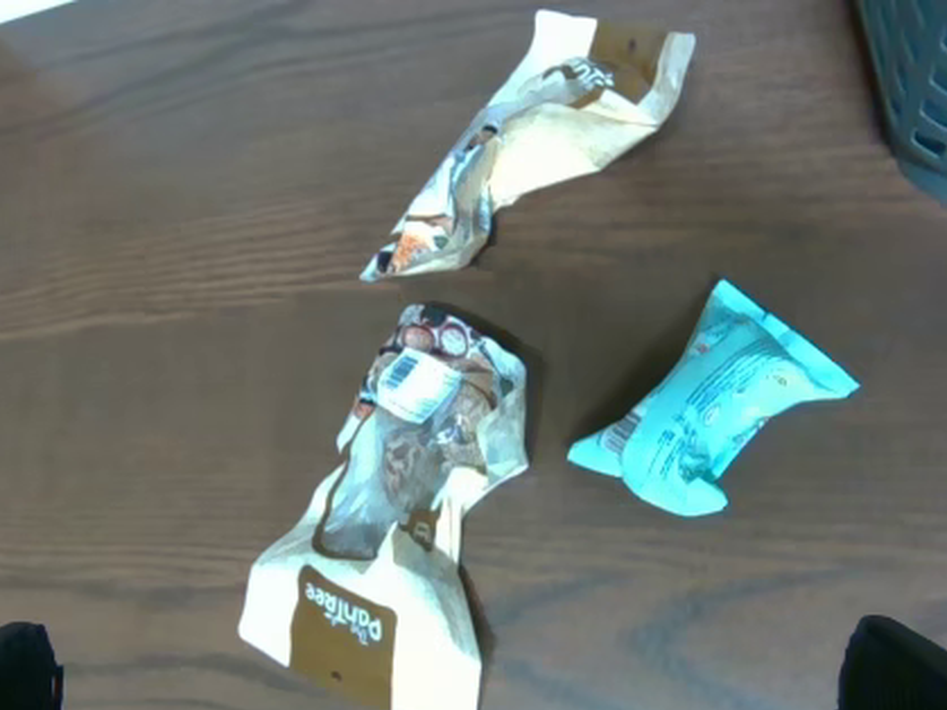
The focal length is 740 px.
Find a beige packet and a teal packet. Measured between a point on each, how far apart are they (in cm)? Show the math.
Beige packet: at (355, 611), depth ≈ 37.8 cm
Teal packet: at (751, 369), depth ≈ 34.8 cm
Gap across the image ≈ 22.6 cm
Depth gap = 37.8 - 34.8 = 3.0 cm
Total distance = √(gap across the image² + depth gap²) = √(22.6² + 3.0²) = 22.8 cm
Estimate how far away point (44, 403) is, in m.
0.546
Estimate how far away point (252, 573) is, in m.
0.428
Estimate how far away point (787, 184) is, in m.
0.414
